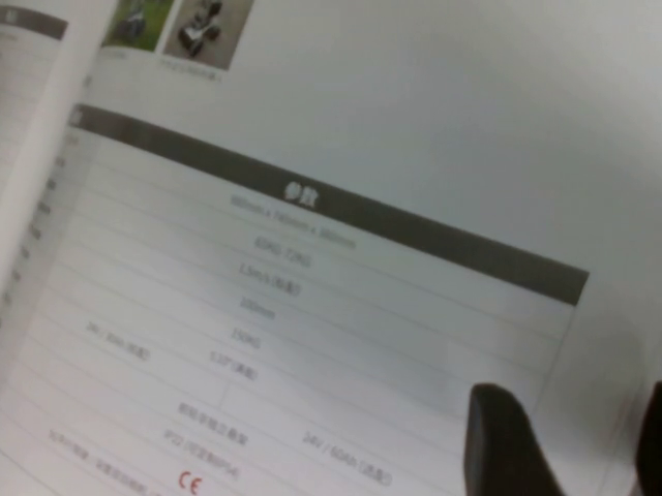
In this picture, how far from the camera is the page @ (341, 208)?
The camera is 5.8 in from the page @ (341, 208).
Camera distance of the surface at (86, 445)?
6.3 in from the camera.
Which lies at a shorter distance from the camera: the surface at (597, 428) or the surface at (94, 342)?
Going with the surface at (597, 428).
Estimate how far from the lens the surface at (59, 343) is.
Depth: 6.6 in.
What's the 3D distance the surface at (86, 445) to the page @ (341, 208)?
Roughly 3.5 in in a straight line.
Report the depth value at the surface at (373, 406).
The depth is 5.4 in.
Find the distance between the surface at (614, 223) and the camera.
It's roughly 5.1 in from the lens.
